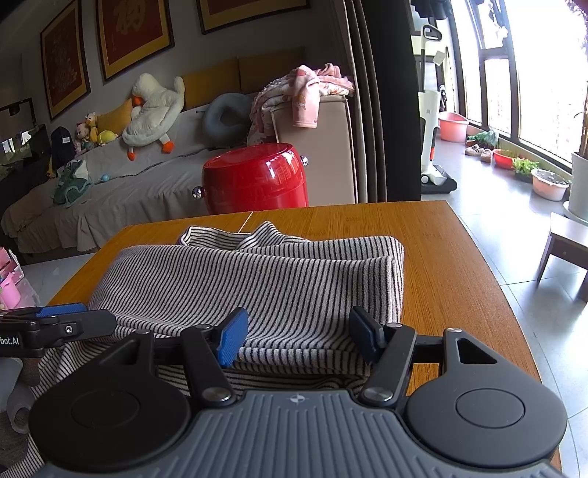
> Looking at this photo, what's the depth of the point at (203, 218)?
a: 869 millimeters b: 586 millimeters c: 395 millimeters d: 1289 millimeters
c
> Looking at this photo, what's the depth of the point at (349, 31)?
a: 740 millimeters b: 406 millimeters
a
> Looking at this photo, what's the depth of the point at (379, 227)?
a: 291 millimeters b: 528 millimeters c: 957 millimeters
a
